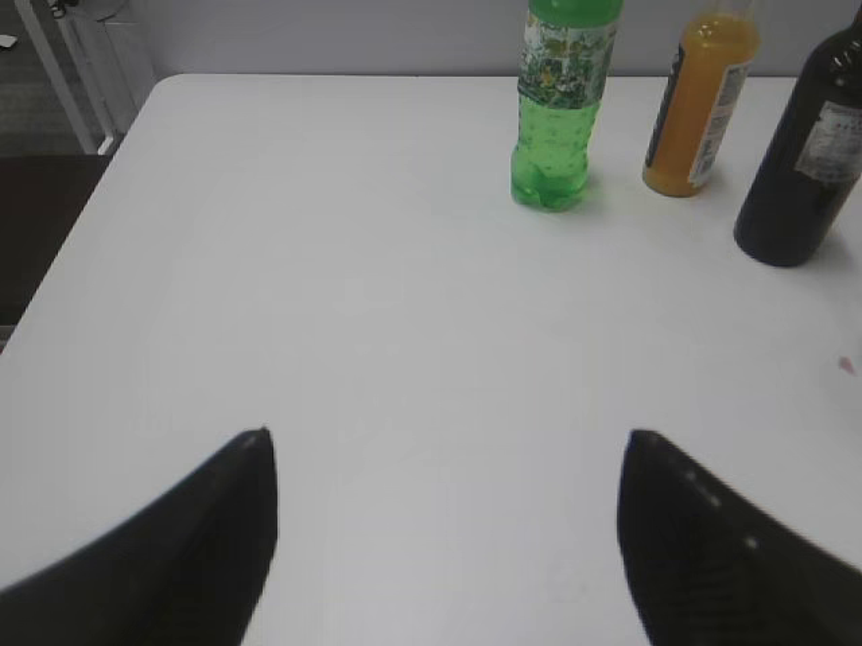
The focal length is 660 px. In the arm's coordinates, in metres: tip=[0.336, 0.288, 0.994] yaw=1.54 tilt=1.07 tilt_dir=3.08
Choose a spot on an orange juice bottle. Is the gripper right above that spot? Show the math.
Orange juice bottle: at (719, 43)
Spot straight below the gripper: below the picture
Gap right in the picture ≈ 0.177 m
Gap up in the picture ≈ 0.346 m
Picture right, in the arm's axes = (cos(yaw), sin(yaw)) = (cos(1.54), sin(1.54)) = (0.031, 1.000)
Picture up, in the arm's axes = (-sin(yaw), cos(yaw)) = (-1.000, 0.031)
Move = gap right × picture right + gap up × picture up = 0.177 × (0.031, 1.000) + 0.346 × (-1.000, 0.031) = (-0.341, 0.188) m
Target = tip + move = (0.336, 0.288) + (-0.341, 0.188) = (-0.005, 0.476) m
Distance to move = √((-0.341)² + 0.188²) = 0.389 m
Lined up (within 0.02 m)? 0.389 ≥ 0.02, so no
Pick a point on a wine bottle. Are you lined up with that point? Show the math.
Wine bottle: at (810, 171)
Spot straight below the gripper: below the picture
Gap right in the picture ≈ 0.223 m
Gap up in the picture ≈ 0.265 m
Picture right, in the arm's axes = (cos(yaw), sin(yaw)) = (cos(1.54), sin(1.54)) = (0.031, 1.000)
Picture up, in the arm's axes = (-sin(yaw), cos(yaw)) = (-1.000, 0.031)
Move = gap right × picture right + gap up × picture up = 0.223 × (0.031, 1.000) + 0.265 × (-1.000, 0.031) = (-0.258, 0.231) m
Target = tip + move = (0.336, 0.288) + (-0.258, 0.231) = (0.078, 0.519) m
Distance to move = √((-0.258)² + 0.231²) = 0.346 m
Lined up (within 0.02 m)? 0.346 ≥ 0.02, so no
